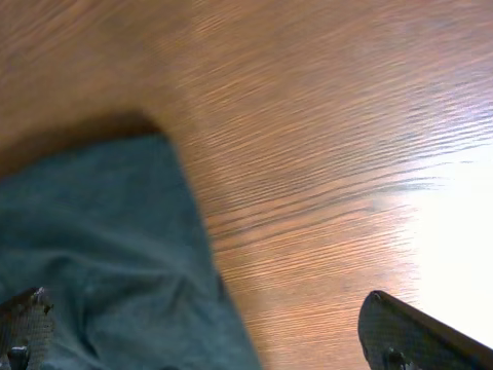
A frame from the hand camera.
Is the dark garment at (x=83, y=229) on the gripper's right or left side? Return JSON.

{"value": "left"}

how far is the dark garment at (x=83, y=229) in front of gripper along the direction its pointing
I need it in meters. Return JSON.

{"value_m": 0.140}

